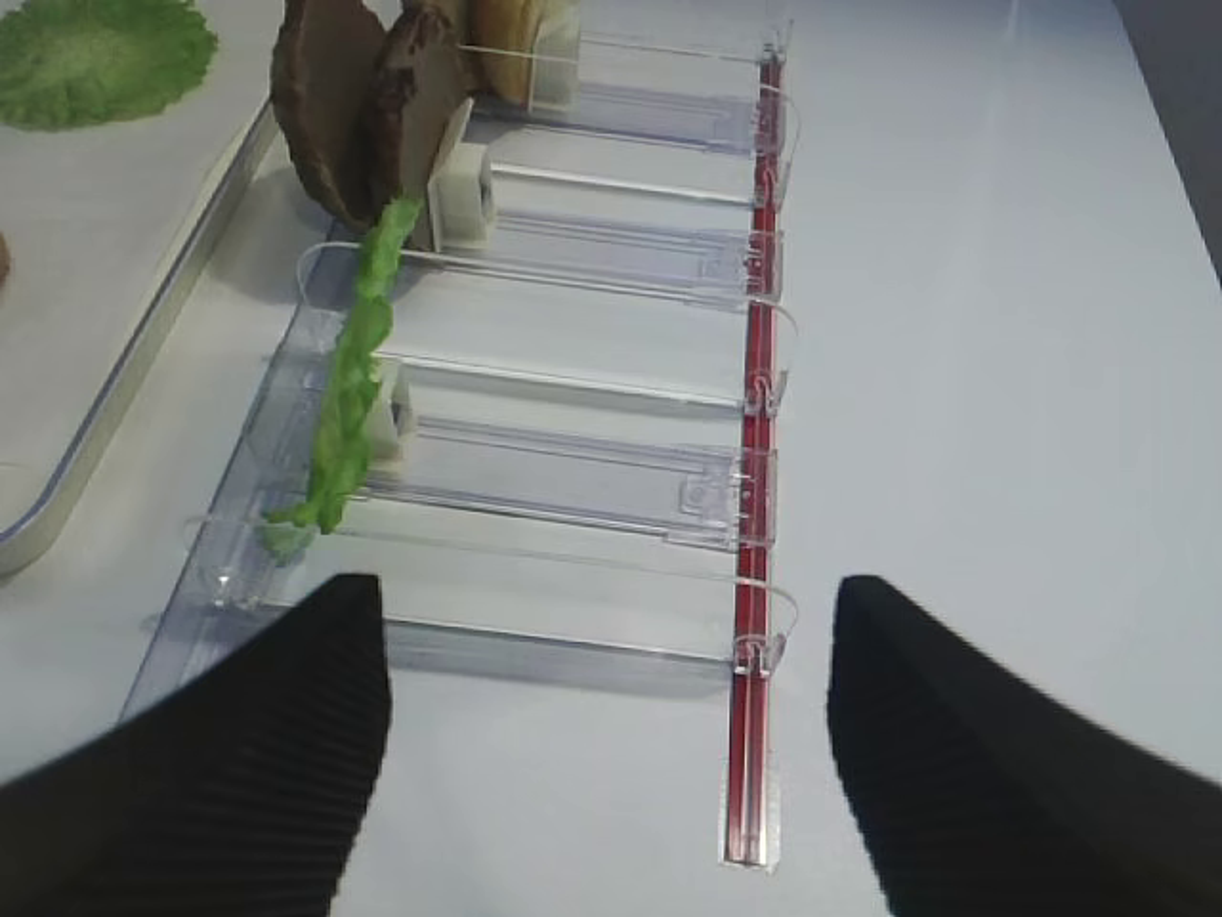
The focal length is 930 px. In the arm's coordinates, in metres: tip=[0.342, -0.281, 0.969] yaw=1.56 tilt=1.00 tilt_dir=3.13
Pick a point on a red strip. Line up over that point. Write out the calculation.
Red strip: pixel (749, 692)
Spot straight below the gripper: (604, 874)
Error right in the image ≈ 0.045 m
Error up in the image ≈ 0.052 m
Image right, in the arm's axes = (cos(yaw), sin(yaw)) = (cos(1.56), sin(1.56)) = (0.011, 1.000)
Image up, in the arm's axes = (-sin(yaw), cos(yaw)) = (-1.000, 0.011)
Move = error right * image right + error up * image up = 0.045 * (0.011, 1.000) + 0.052 * (-1.000, 0.011) = (-0.052, 0.046) m
New position = tip + move = (0.342, -0.281) + (-0.052, 0.046) = (0.290, -0.235) m
Length of the move = sqrt((-0.052)^2 + 0.046^2) = 0.069 m
Lined up already (within 0.02 m)? 0.069 >= 0.02, so no
